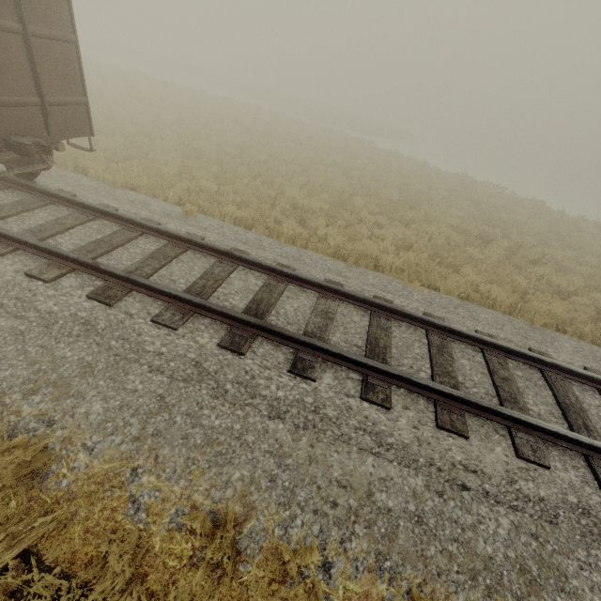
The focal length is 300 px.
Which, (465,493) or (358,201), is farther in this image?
(358,201)

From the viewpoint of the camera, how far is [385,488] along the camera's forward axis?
318 centimetres

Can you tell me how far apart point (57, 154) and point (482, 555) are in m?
11.6

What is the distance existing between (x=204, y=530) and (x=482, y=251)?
1089 centimetres

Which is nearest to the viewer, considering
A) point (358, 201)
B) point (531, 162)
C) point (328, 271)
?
point (328, 271)

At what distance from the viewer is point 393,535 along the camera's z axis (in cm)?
286

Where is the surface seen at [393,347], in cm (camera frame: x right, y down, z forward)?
(148, 75, 477)

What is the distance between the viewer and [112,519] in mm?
2754

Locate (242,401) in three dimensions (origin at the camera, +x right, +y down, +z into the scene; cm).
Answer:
(-69, 121, 359)

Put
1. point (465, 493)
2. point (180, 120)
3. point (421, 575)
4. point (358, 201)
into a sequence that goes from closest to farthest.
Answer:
1. point (421, 575)
2. point (465, 493)
3. point (358, 201)
4. point (180, 120)

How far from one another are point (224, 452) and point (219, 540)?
793 mm

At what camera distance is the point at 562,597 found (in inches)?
109

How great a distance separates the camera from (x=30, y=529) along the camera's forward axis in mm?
2658

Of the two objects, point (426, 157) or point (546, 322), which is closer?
point (546, 322)

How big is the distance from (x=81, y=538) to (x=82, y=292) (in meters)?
2.95

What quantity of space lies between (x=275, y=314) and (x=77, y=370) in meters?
2.62

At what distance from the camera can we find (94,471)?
2873 mm

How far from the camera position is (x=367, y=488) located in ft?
10.3

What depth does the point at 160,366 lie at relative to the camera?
3.71 meters

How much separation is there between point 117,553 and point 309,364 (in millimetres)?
2552

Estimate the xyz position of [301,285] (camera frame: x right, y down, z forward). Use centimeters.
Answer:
(3, -26, 546)

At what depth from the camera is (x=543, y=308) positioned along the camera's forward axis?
6.30m
